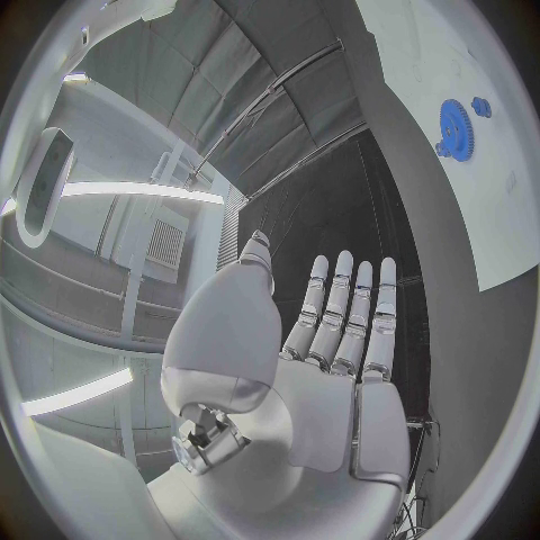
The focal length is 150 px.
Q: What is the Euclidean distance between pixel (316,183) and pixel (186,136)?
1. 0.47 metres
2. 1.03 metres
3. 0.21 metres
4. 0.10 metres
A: 2
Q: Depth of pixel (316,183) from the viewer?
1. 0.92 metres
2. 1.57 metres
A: 1
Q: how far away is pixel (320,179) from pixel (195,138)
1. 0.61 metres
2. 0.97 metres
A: 2
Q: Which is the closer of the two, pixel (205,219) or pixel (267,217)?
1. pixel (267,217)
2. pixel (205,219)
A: 1
